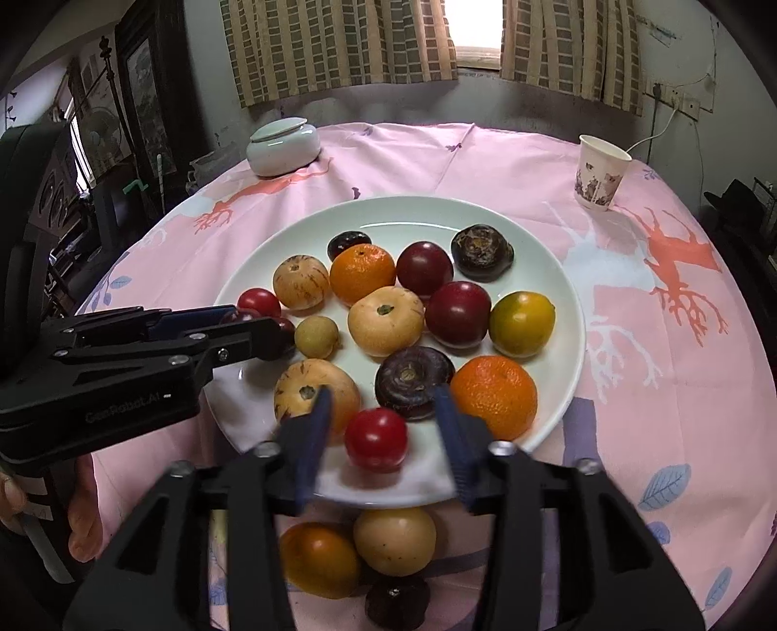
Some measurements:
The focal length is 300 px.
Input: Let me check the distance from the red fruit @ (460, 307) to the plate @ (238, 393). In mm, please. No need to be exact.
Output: 144
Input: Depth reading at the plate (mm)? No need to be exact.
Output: 167
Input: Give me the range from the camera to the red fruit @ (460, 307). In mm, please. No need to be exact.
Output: 164
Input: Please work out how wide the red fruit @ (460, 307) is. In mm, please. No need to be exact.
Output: 37
